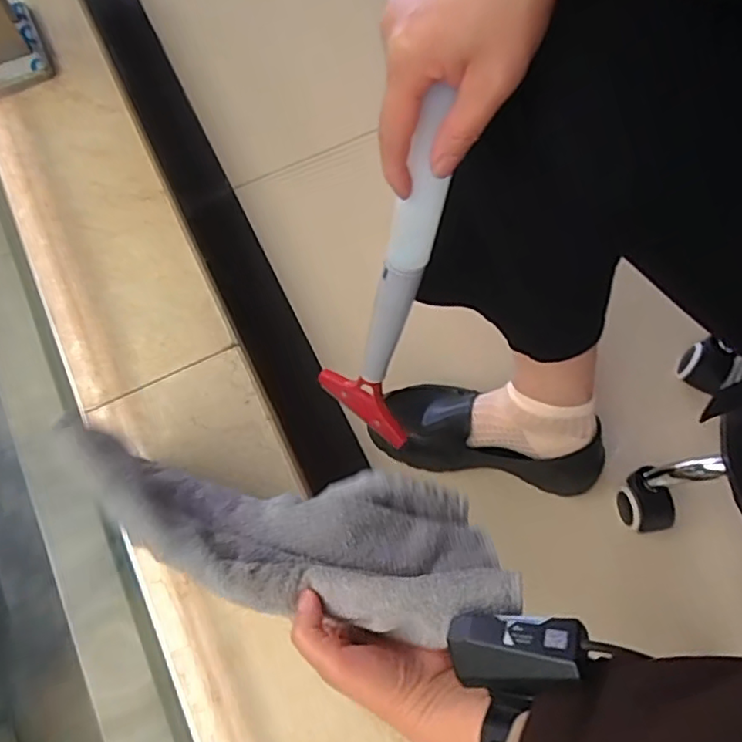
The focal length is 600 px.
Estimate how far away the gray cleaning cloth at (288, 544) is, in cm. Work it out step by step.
Edge pixels: (92, 488), (521, 582)
Real size ≈ 31.3 cm
Size in the image = sqrt((521 - 92)^2 + (582 - 488)^2) = 439 px
Depth = focal length * real size / size in the image = 600 * 31.3 / 439 = 42.8 cm
